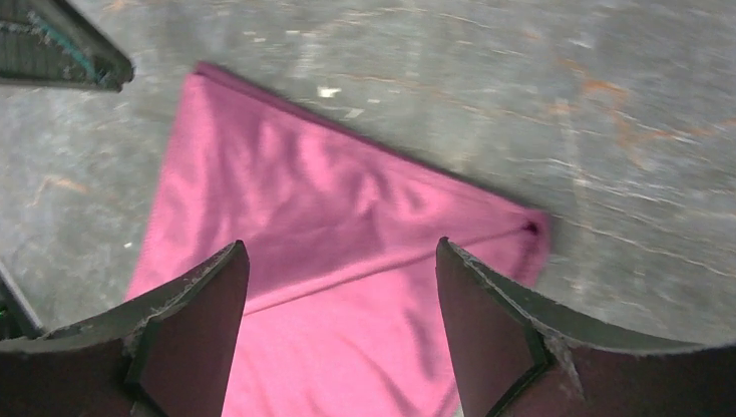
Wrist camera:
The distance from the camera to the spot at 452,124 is 21.3 centimeters.
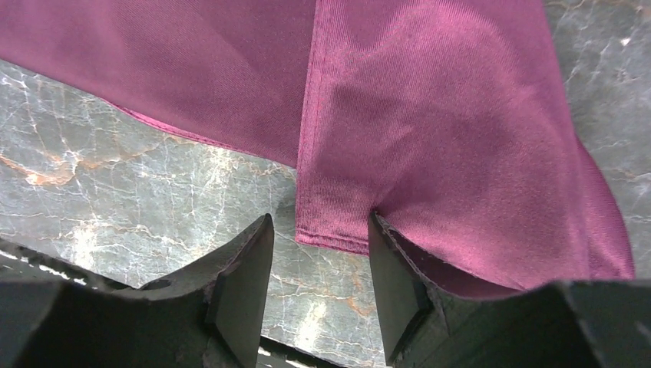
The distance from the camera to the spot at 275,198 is 15.7 centimeters.
